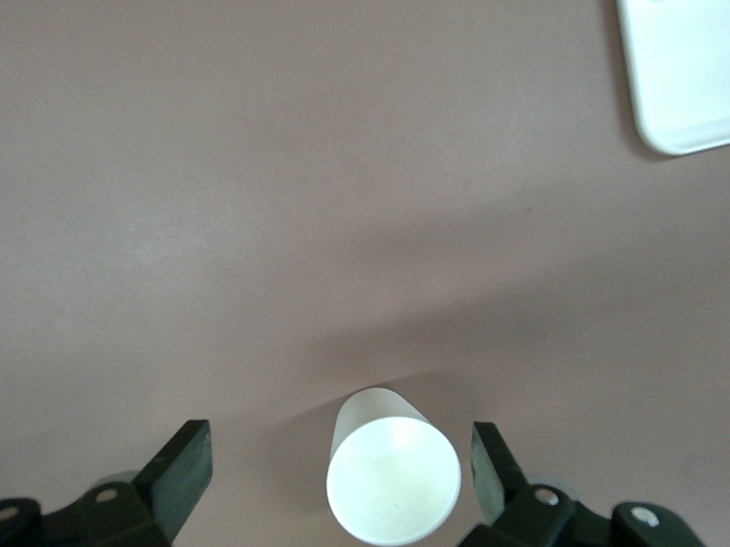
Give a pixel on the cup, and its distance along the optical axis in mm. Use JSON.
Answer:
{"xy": [392, 480], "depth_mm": 254}

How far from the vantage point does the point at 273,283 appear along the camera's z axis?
0.32m

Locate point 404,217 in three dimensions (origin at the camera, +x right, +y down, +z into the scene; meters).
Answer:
(0.026, -0.045, 0.321)

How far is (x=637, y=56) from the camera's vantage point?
1.076ft

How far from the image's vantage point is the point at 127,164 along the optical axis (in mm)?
296

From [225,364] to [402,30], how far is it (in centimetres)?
26.8

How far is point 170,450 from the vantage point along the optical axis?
12.9 centimetres

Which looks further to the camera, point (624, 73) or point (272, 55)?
point (624, 73)

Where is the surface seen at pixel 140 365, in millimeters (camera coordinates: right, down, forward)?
(-160, 61, 309)

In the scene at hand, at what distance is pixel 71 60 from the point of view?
0.29 meters

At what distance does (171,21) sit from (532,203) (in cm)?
28.2

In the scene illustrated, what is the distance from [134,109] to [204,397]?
0.20m

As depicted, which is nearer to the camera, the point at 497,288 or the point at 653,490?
the point at 497,288

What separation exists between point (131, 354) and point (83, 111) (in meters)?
0.17

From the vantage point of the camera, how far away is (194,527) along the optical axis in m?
0.32

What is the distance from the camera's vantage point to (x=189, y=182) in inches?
11.88

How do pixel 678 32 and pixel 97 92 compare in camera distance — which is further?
pixel 678 32

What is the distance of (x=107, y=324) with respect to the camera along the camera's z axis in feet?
1.00
